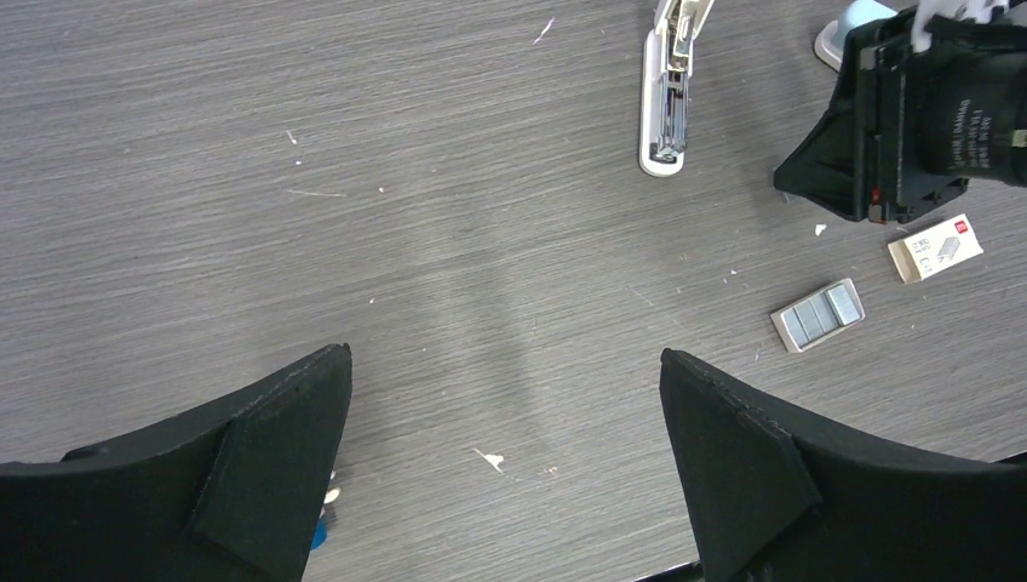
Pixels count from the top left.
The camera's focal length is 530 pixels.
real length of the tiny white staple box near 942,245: 2.3 inches
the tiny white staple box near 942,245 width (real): 1.2 inches
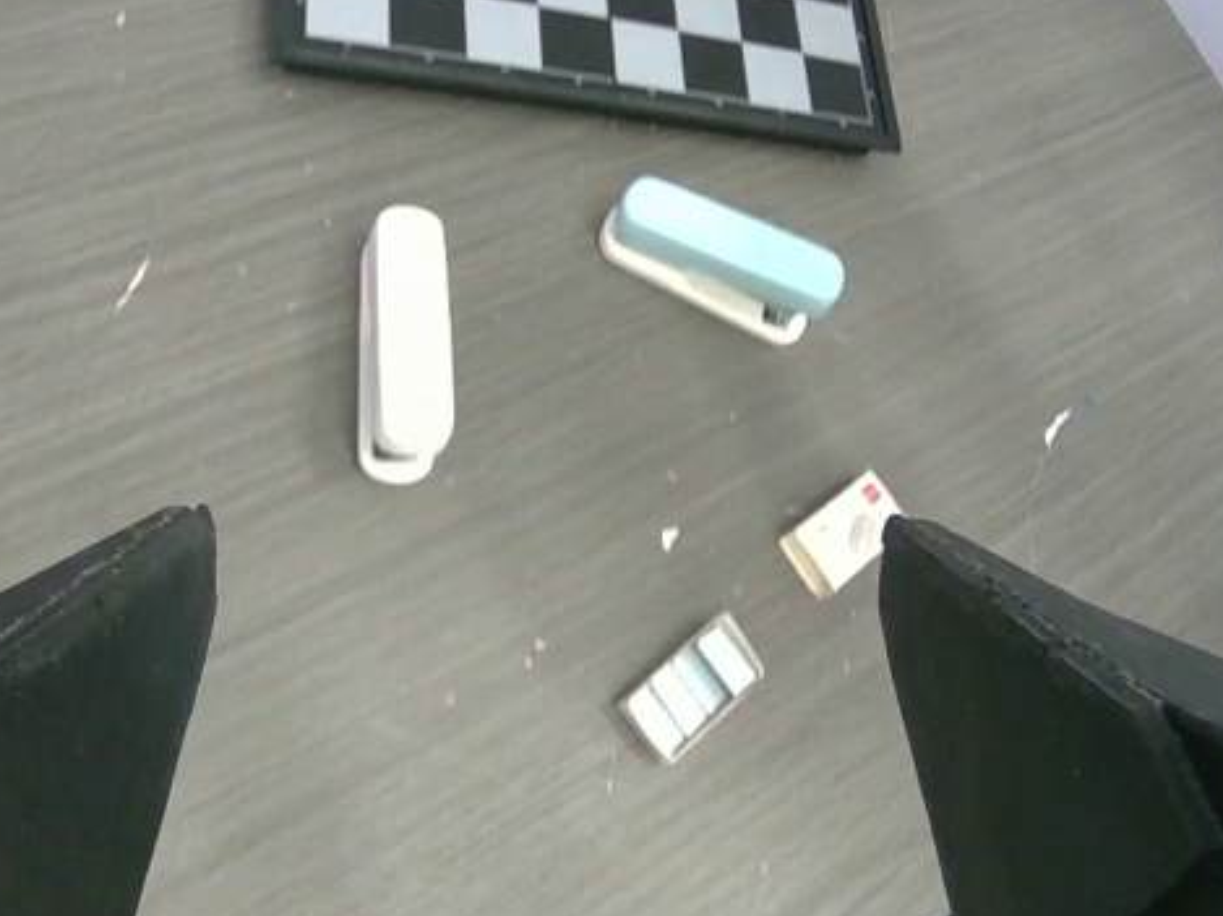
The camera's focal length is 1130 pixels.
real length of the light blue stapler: 4.0 inches
